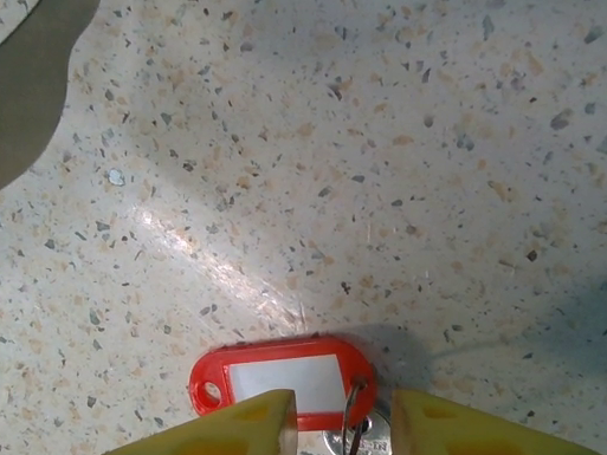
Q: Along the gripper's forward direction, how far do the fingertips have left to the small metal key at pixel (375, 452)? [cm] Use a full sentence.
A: Depth-wise, along the approach, the small metal key at pixel (375, 452) lies in front of the fingers by 0.8 cm.
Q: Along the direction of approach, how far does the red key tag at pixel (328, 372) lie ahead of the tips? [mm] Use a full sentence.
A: Along where the gripper points, the separation between its tips and the red key tag at pixel (328, 372) is 14 mm.
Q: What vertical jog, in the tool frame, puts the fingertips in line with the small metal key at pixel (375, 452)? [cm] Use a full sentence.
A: The gripper's vertical error to the small metal key at pixel (375, 452), expressed in its own frame, is 2.2 cm down.
